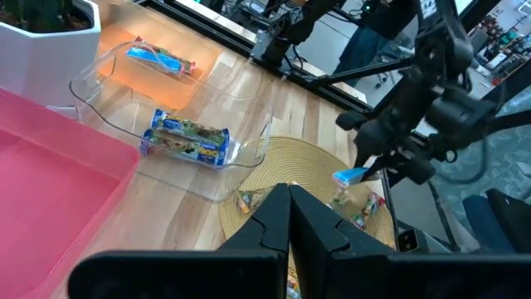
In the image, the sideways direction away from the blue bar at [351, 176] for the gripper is left.
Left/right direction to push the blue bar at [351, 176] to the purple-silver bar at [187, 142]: left.
